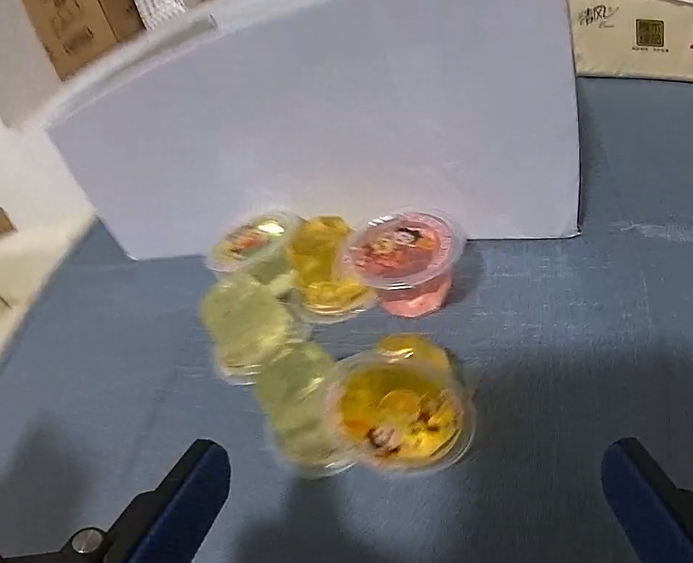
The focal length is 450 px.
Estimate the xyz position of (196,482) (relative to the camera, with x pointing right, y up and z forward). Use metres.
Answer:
(-0.035, -0.044, 0.091)

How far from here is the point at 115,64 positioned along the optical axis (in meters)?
0.556

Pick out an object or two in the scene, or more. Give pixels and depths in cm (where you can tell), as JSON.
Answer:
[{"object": "tissue pack", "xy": [647, 28], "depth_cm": 24.2}, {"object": "pink cup", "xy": [409, 263], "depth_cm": 16.1}, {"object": "orange cup", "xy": [401, 416]}]

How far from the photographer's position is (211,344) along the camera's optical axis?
21.1 centimetres

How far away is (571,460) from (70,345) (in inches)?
11.41

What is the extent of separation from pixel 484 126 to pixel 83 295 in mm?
292

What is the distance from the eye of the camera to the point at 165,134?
0.205 meters

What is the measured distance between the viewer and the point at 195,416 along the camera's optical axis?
0.594 feet

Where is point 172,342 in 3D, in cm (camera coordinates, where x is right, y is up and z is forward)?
(-9.1, -3.0, 22.1)

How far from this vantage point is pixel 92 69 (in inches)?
22.89

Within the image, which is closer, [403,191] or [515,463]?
[515,463]

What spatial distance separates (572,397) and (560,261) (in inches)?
2.60

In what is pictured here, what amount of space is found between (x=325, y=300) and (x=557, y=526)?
12.8 cm

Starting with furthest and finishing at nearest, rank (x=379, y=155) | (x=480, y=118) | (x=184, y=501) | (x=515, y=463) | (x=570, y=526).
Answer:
(x=379, y=155)
(x=480, y=118)
(x=515, y=463)
(x=570, y=526)
(x=184, y=501)

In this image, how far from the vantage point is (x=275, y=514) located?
13.9cm

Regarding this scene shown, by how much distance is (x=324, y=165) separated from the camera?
7.77 inches

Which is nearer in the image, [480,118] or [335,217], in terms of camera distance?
[480,118]

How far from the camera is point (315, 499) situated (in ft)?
0.455
